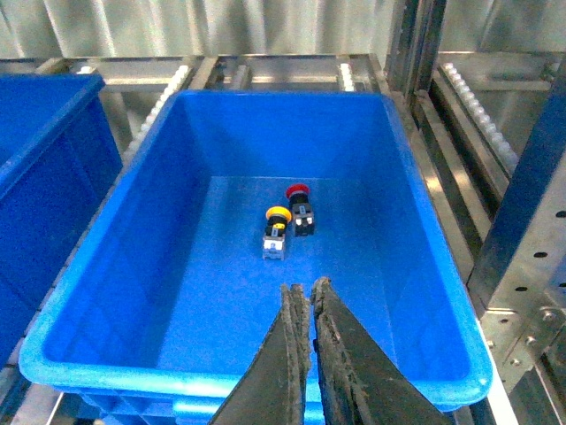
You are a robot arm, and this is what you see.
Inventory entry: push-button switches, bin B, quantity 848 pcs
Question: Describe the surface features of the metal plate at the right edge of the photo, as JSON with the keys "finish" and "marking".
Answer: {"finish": "shiny silver metal", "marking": "round and slotted holes"}

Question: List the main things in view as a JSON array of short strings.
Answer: ["blue bin", "yellow push-button part", "red push-button part", "dark gripper fingers", "metal rails", "metal plate with holes", "part of another blue bin"]

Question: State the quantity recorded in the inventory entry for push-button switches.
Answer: 848 pcs

Question: How far back from the lens is the red button at 298,194?
Answer: 584 millimeters.

Question: Using depth, how far is the spot at 179,58 from the red button at 298,194?
Answer: 724 millimeters.

Question: Next, the distance between the yellow button at 279,215 and the spot at 458,147.
Answer: 459 millimeters.

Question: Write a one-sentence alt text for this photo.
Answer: A dark gripper reaches over a blue bin holding two small push-button parts, one yellow and one red.

